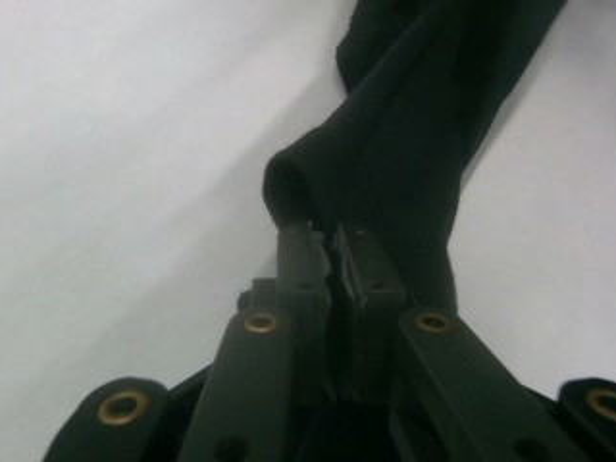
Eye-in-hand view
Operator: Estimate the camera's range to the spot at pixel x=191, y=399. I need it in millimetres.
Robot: 64 mm
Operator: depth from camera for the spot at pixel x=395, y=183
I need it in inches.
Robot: 6.6 in
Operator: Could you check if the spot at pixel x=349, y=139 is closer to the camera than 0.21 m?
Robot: yep
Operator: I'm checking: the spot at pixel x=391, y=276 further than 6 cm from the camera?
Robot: yep
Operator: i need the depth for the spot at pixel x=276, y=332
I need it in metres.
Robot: 0.070 m
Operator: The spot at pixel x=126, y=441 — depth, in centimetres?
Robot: 4.9 cm
